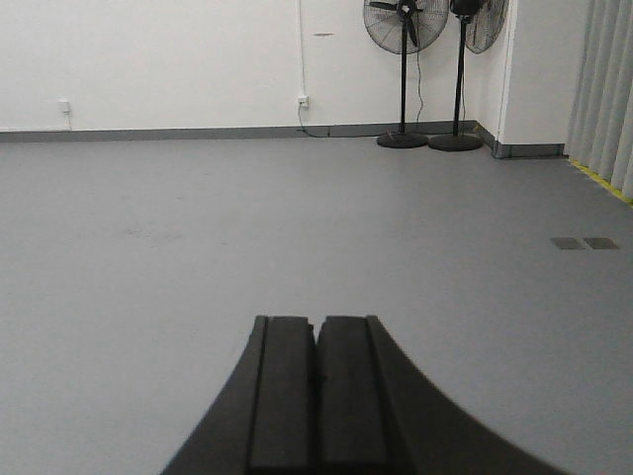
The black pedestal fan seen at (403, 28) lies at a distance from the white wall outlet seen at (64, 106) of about 112.2 inches.
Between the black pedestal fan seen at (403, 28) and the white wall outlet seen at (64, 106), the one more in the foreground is the black pedestal fan.
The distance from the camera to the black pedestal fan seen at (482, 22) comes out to 132.3 inches.
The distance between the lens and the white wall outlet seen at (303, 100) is 154.4 inches.
